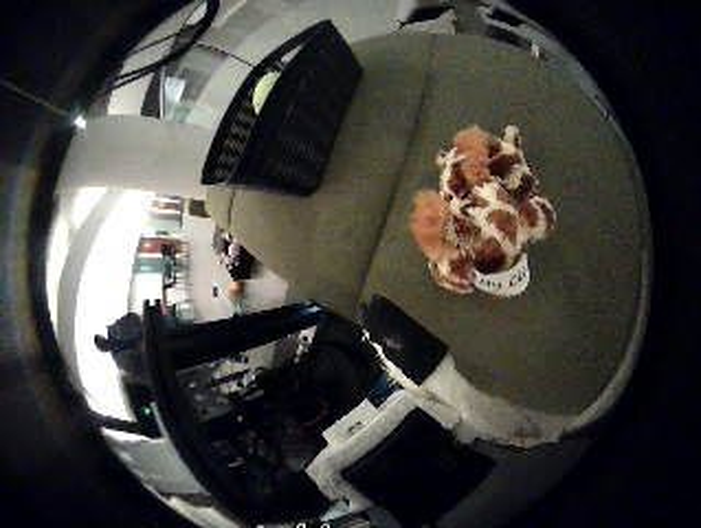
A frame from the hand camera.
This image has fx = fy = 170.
The camera is separated from the surface at (x=370, y=223) by 23.1 cm.
The depth of the surface at (x=339, y=357) is 38.9 cm.
The 3D distance between the surface at (x=209, y=243) and the surface at (x=357, y=174) comes to 336.3 cm.
Straight-line distance, the surface at (x=370, y=223) to the surface at (x=339, y=357): 33.9 cm.
The actual distance between the surface at (x=216, y=326) and the surface at (x=293, y=148) is close to 29.2 cm.
